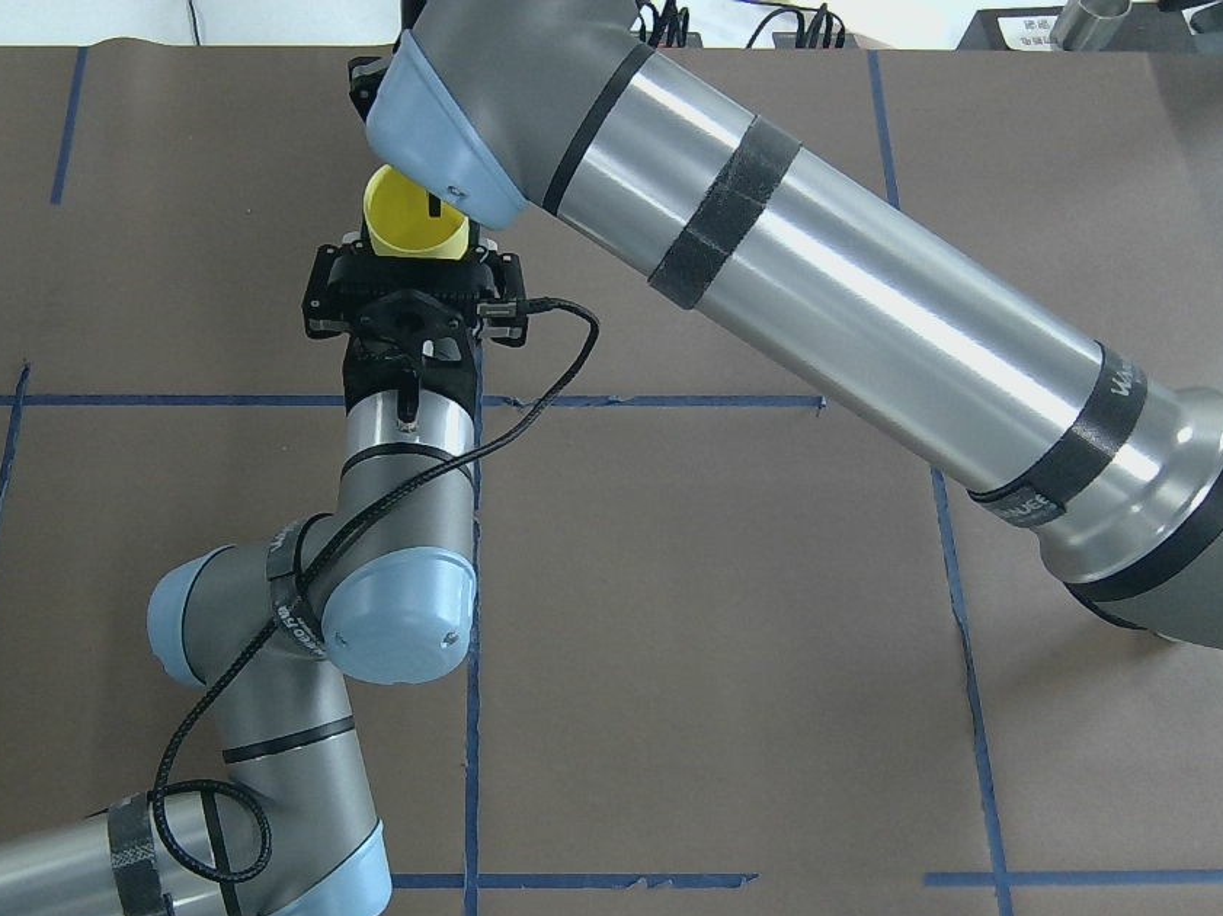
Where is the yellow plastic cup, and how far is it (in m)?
(397, 218), 0.636 m
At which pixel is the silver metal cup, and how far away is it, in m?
(1081, 25), 1.076 m
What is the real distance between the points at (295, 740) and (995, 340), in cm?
38.7
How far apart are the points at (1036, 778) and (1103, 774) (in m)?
0.051
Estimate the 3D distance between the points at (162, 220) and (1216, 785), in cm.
101.8
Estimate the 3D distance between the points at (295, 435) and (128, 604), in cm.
19.8
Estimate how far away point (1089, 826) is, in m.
0.772
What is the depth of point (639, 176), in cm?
39.2
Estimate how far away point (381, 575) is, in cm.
50.2
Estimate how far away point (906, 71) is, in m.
1.029
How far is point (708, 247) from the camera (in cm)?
39.4
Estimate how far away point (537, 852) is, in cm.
76.5
